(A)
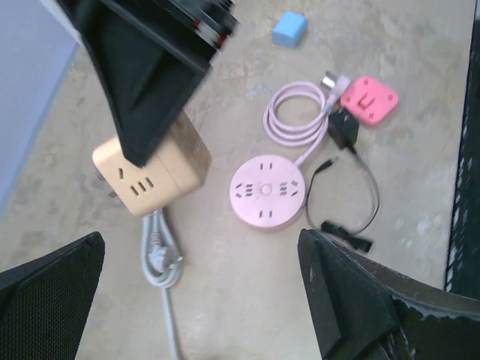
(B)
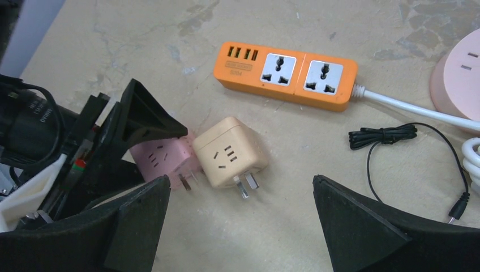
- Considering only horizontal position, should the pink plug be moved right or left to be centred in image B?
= right
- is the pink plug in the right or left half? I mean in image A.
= right
